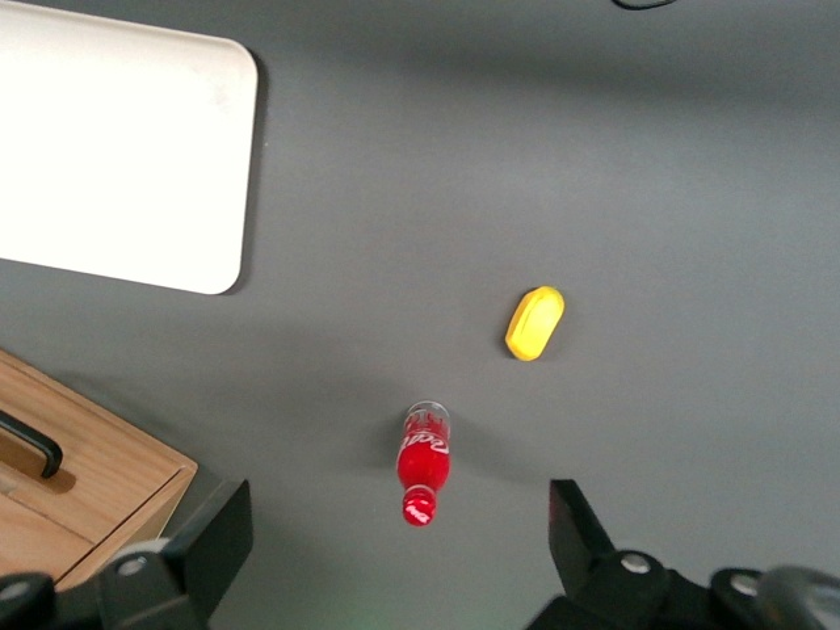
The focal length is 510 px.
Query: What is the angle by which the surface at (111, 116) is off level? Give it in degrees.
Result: 0
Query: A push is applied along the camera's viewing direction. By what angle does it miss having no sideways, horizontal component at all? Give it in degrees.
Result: 12
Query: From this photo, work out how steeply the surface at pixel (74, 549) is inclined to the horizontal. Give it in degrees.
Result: 89
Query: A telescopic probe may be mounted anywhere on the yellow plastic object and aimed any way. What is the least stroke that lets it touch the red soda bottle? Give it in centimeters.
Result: 10.3
